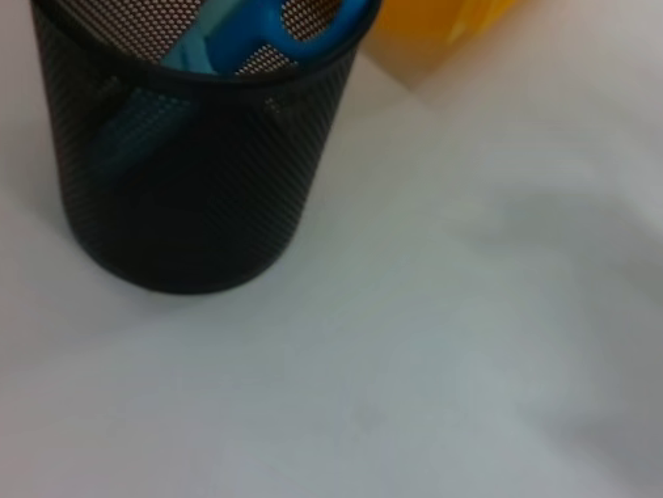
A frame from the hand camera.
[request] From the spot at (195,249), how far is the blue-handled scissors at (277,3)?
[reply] approximately 74 mm
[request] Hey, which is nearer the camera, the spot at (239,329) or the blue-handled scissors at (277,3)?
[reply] the blue-handled scissors at (277,3)
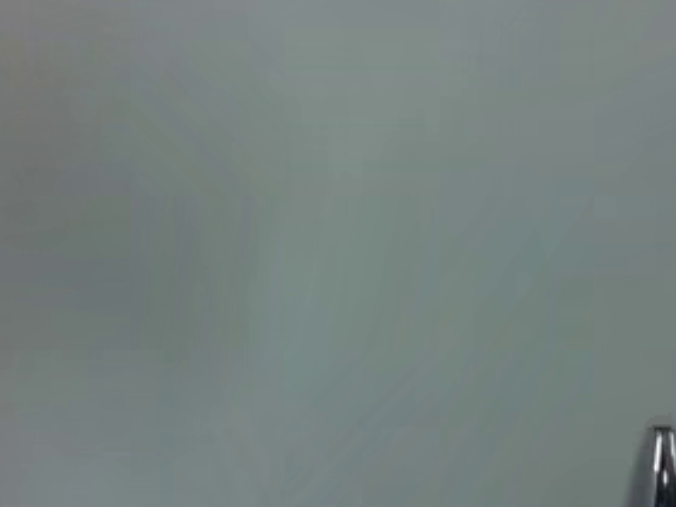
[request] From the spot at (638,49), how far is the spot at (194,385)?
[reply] approximately 80 mm
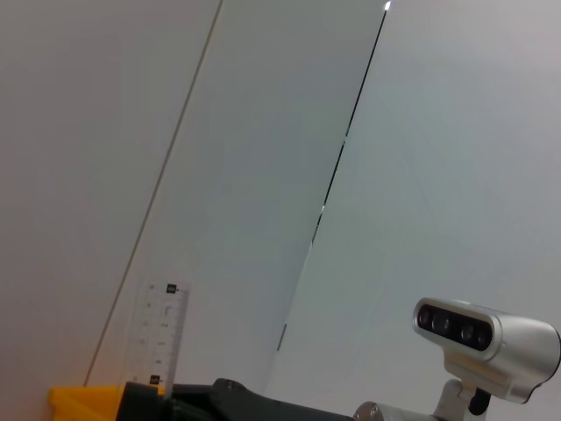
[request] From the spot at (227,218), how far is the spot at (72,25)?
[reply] approximately 294 mm
